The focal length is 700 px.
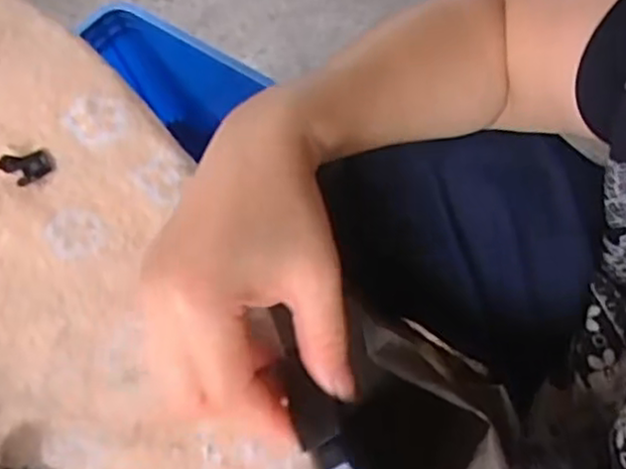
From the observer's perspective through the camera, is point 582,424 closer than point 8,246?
No

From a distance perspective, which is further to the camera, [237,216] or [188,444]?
[188,444]

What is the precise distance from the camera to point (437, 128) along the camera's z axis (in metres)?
0.393

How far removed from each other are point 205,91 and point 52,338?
0.753 meters

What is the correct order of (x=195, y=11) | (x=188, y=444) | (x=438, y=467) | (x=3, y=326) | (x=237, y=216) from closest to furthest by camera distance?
(x=237, y=216) < (x=188, y=444) < (x=3, y=326) < (x=438, y=467) < (x=195, y=11)

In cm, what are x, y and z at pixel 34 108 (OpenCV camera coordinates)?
(-15.4, -7.1, 40.5)

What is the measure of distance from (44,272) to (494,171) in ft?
0.896

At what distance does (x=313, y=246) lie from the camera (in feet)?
0.920

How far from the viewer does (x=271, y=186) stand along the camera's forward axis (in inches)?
10.90

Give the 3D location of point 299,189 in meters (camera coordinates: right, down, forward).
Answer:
(-0.005, -0.019, 0.284)

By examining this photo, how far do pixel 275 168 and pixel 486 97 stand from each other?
0.168 meters

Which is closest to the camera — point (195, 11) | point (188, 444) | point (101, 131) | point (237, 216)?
point (237, 216)

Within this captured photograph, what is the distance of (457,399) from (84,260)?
33.6 cm

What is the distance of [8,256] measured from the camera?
1.195 ft

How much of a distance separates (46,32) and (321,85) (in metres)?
0.198

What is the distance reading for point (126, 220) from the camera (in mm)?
368

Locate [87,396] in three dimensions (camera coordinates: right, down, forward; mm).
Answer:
(-96, 69, 325)

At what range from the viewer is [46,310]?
0.350 metres

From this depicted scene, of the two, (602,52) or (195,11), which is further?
(195,11)

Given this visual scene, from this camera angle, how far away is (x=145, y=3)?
4.643ft

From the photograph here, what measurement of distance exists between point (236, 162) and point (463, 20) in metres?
0.179

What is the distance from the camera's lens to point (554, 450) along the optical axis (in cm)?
44.3

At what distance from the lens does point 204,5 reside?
1.417 meters
